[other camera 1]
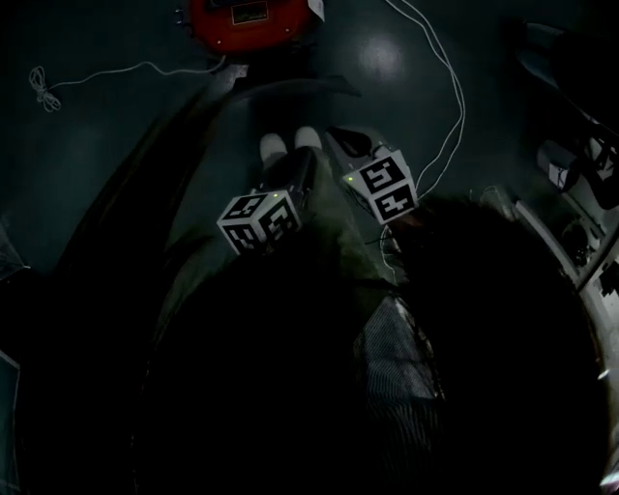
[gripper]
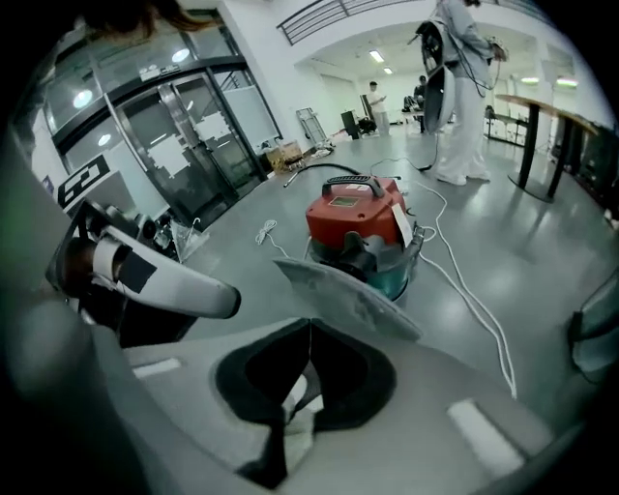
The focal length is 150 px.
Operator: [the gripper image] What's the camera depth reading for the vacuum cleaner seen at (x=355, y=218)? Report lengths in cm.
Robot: 25.0
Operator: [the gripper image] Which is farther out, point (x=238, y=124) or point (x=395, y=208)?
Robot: point (x=238, y=124)
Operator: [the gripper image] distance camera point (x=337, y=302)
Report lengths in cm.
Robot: 22.8
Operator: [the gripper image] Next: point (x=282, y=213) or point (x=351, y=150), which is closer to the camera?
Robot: point (x=282, y=213)
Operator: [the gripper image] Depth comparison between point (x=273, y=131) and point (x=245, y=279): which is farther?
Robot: point (x=273, y=131)
